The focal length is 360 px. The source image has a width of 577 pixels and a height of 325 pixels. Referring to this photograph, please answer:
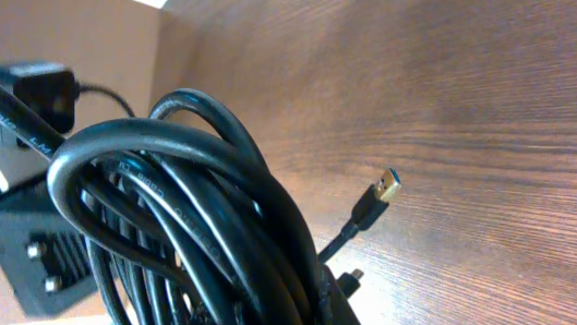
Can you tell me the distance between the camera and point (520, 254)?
0.693 ft

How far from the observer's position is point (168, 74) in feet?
2.703

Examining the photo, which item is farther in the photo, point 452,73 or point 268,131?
point 268,131

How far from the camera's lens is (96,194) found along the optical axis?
0.101m

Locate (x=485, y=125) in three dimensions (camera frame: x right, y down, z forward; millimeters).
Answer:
(129, -24, 235)

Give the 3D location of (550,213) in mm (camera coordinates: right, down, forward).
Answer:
(146, 28, 202)

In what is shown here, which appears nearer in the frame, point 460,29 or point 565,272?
point 565,272

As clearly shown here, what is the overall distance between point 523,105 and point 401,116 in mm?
86

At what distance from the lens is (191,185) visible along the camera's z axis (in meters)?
0.083

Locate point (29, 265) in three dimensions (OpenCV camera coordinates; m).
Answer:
(-0.130, 0.052, 0.172)

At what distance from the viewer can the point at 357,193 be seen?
1.040 ft

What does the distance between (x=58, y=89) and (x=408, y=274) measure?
0.268 m

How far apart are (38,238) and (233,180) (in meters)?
0.146

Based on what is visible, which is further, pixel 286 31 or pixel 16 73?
pixel 286 31

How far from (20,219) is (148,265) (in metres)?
0.097

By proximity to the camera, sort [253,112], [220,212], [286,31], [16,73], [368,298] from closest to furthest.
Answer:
1. [220,212]
2. [16,73]
3. [368,298]
4. [286,31]
5. [253,112]

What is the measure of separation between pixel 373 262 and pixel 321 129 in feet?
0.462

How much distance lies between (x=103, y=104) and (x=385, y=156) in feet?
2.632

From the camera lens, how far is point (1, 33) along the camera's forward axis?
0.763 metres

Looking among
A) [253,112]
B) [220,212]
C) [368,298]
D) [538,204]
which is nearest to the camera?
[220,212]

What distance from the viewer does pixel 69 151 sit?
0.086m

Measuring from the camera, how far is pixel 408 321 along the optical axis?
264 millimetres

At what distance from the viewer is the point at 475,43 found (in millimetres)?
247
